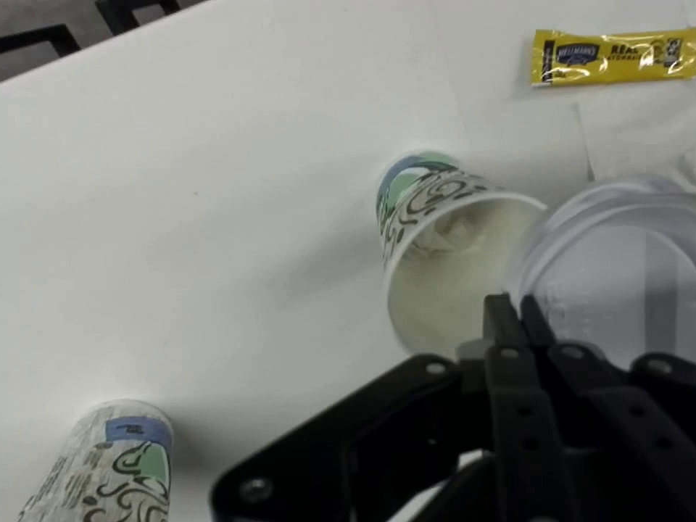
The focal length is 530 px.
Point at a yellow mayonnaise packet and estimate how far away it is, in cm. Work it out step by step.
Location: (634, 56)
Edge pixels: (615, 35), (616, 81)
Size in the image = √((616 - 615)² + (81 - 35)²) = 46 px
True size ≈ 2.5 cm
Distance = focal length · true size / size in the image = 530 · 2.5 / 46 = 28.8 cm
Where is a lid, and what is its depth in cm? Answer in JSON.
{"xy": [637, 263], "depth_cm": 17.6}
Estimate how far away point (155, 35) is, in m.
0.255
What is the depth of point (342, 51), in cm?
27.7
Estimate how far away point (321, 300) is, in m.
0.347
